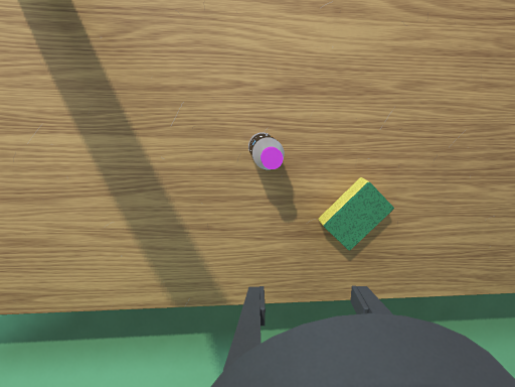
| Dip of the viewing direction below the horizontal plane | 73 degrees |
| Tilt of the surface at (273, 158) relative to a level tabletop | 0 degrees |
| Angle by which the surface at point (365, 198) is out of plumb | 90 degrees |
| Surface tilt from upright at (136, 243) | 90 degrees |
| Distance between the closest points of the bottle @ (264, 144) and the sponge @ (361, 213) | 15 centimeters |
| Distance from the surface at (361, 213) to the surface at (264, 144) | 23 centimeters |
